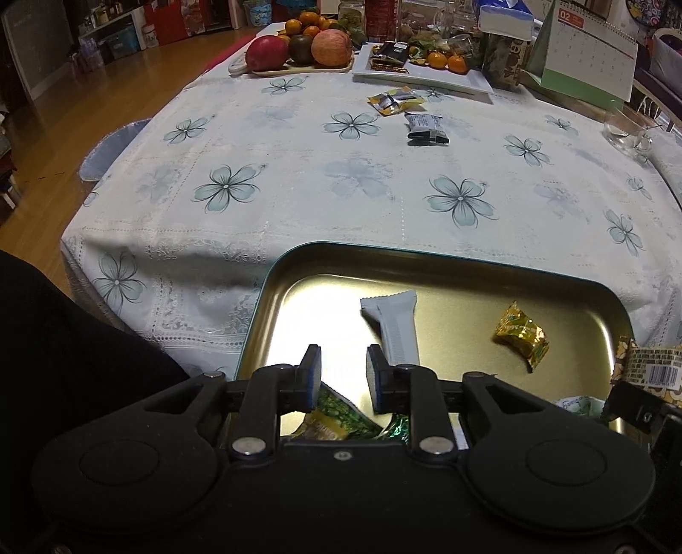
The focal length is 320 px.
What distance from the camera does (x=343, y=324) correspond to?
0.230 meters

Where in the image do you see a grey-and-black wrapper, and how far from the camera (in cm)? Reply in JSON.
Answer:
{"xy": [426, 127], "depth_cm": 35.1}

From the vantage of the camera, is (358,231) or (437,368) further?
(358,231)

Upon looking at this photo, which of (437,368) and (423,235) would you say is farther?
(423,235)

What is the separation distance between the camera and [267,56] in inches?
18.24

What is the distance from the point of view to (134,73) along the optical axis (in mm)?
1562

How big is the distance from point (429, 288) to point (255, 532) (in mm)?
224

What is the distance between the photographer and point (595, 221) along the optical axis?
30.3 centimetres

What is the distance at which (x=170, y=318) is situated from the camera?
0.295 m

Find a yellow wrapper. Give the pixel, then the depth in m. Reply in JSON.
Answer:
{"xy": [394, 99], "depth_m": 0.403}

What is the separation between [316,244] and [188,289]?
0.170m

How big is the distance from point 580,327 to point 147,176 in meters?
0.515

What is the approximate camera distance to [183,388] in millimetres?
84

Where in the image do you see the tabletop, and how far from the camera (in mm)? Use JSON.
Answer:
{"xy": [341, 179], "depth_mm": 326}

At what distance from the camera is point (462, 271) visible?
233 millimetres

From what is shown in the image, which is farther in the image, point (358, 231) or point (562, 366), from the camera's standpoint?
point (358, 231)

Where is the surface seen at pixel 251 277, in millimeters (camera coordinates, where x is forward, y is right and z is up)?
(289, -87, 1)

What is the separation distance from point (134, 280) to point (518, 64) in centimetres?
71.8

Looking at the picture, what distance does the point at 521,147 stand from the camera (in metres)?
0.377

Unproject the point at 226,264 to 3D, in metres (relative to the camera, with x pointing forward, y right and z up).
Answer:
(0.283, -0.110, 0.013)
